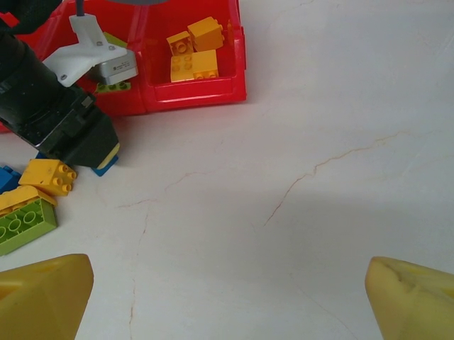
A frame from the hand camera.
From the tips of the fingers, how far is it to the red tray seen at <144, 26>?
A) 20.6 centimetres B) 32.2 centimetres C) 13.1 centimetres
B)
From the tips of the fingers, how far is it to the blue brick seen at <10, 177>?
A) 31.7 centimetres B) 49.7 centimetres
A)
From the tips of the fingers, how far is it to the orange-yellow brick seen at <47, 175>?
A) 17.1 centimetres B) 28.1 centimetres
B)
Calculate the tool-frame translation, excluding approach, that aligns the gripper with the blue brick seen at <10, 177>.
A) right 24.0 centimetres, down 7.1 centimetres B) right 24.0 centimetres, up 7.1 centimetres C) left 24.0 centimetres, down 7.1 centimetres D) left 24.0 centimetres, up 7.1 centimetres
C)
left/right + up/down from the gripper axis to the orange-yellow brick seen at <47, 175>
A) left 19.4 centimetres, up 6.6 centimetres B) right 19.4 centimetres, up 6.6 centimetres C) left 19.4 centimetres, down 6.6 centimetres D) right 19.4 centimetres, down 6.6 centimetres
C)
